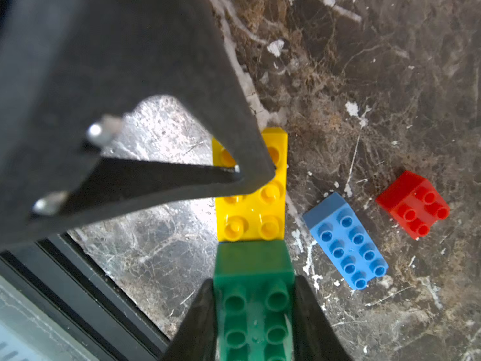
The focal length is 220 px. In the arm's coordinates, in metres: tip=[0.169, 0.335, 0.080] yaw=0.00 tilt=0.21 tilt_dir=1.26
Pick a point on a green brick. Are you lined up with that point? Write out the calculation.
Green brick: pixel (254, 302)
Going straight down, the gripper lands at: (256, 290)
Gap right in the image ≈ -0.001 m
Gap up in the image ≈ 0.003 m
Image right, in the arm's axes = (cos(yaw), sin(yaw)) = (cos(0.00), sin(0.00)) = (1.000, 0.000)
Image up, in the arm's axes = (-sin(yaw), cos(yaw)) = (0.000, 1.000)
Move = gap right · image right + gap up · image up = -0.001 · (1.000, 0.000) + 0.003 · (0.000, 1.000) = (-0.001, 0.003) m
Goal = tip + move = (0.169, 0.335) + (-0.001, 0.003) = (0.168, 0.338) m
Distance to move = √((-0.001)² + 0.003²) = 0.003 m
Lined up (within 0.02 m)? 0.003 < 0.02, so yes
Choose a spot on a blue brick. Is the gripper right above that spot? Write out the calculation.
Blue brick: pixel (344, 241)
Going straight down, the gripper lands at: (256, 290)
Gap right in the image ≈ 0.066 m
Gap up in the image ≈ -0.014 m (measured in the arm's xy plane; from this camera angle, the point appears above the landing spot)
Image right, in the arm's axes = (cos(yaw), sin(yaw)) = (cos(0.00), sin(0.00)) = (1.000, 0.000)
Image up, in the arm's axes = (-sin(yaw), cos(yaw)) = (0.000, 1.000)
Move = gap right · image right + gap up · image up = 0.066 · (1.000, 0.000) + (-0.014) · (0.000, 1.000) = (0.066, -0.014) m
Goal = tip + move = (0.169, 0.335) + (0.066, -0.014) = (0.235, 0.321) m
Distance to move = √(0.066² + (-0.014)²) = 0.067 m
Lined up (within 0.02 m)? 0.067 ≥ 0.02, so no
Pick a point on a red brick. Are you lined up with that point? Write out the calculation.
Red brick: pixel (414, 204)
Going straight down, the gripper lands at: (256, 290)
Gap right in the image ≈ 0.113 m
Gap up in the image ≈ 0.011 m
Image right, in the arm's axes = (cos(yaw), sin(yaw)) = (cos(0.00), sin(0.00)) = (1.000, 0.000)
Image up, in the arm's axes = (-sin(yaw), cos(yaw)) = (0.000, 1.000)
Move = gap right · image right + gap up · image up = 0.113 · (1.000, 0.000) + 0.011 · (0.000, 1.000) = (0.113, 0.011) m
Goal = tip + move = (0.169, 0.335) + (0.113, 0.011) = (0.282, 0.346) m
Distance to move = √(0.113² + 0.011²) = 0.114 m
Lined up (within 0.02 m)? 0.114 ≥ 0.02, so no
